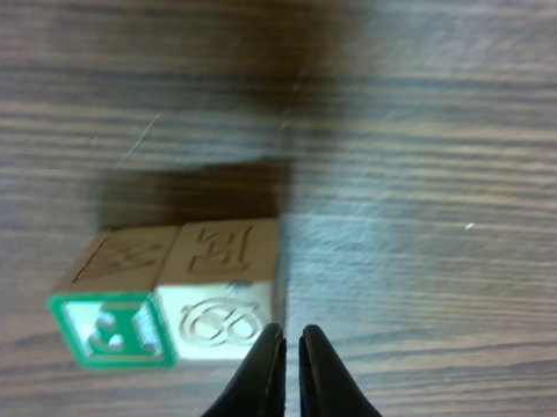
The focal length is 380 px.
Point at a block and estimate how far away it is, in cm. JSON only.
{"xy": [103, 306], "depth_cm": 9.7}
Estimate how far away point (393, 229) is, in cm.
11.9
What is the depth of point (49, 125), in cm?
10.4
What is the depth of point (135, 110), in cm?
10.1
